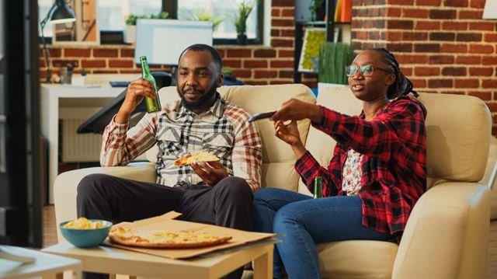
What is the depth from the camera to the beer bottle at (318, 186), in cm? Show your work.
Edges: (317, 176), (318, 198)
Actual size across the line of sight ≈ 8.3 cm
Apparent size = √((318 − 317)² + (198 − 176)²) = 22 px
Focal length ≈ 880 px
Distance = focal length × actual size ÷ apparent size = 880 × 8.3 ÷ 22 = 332.0 cm
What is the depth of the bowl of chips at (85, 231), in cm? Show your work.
Edges: (58, 227), (108, 233)
Actual size across the line of sight ≈ 14.4 cm
Apparent size = √((108 − 58)² + (233 − 227)²) = 50 px
Distance = focal length × actual size ÷ apparent size = 880 × 14.4 ÷ 50 = 253.4 cm
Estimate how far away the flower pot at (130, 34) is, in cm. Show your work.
Edges: (130, 25), (129, 43)
Actual size across the line of sight ≈ 14.1 cm
Apparent size = √((130 − 129)² + (43 − 25)²) = 18 px
Distance = focal length × actual size ÷ apparent size = 880 × 14.1 ÷ 18 = 689.3 cm
